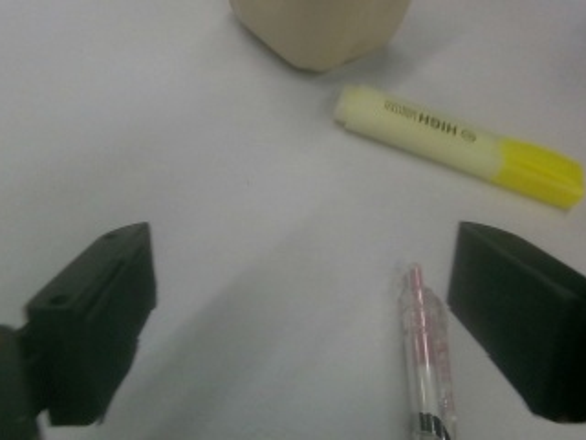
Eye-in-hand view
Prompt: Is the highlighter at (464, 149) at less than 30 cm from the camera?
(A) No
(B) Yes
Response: (B) Yes

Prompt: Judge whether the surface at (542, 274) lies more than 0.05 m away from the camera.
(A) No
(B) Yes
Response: (B) Yes

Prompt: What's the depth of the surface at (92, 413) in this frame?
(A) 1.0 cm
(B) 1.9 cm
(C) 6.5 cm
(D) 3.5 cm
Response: (C) 6.5 cm

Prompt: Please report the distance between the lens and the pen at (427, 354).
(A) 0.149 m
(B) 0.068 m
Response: (A) 0.149 m

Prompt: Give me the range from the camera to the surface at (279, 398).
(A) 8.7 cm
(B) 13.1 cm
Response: (B) 13.1 cm

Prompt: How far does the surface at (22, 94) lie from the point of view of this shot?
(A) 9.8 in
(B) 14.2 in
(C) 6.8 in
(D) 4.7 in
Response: (C) 6.8 in

